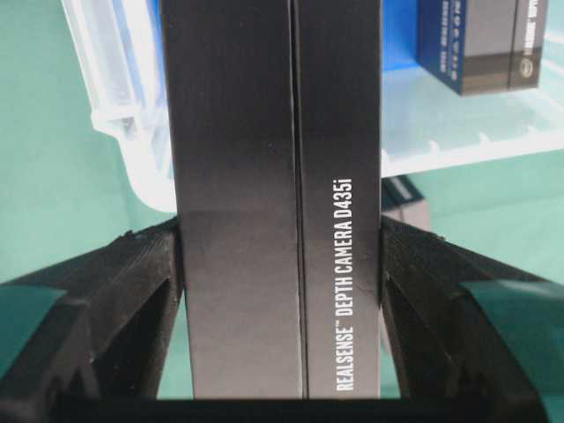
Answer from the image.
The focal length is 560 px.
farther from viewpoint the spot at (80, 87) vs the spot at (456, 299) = spot at (80, 87)
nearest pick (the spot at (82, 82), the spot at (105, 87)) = spot at (105, 87)
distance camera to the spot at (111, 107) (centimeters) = 28.9
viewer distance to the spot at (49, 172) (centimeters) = 46.4
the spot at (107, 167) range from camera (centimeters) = 47.0
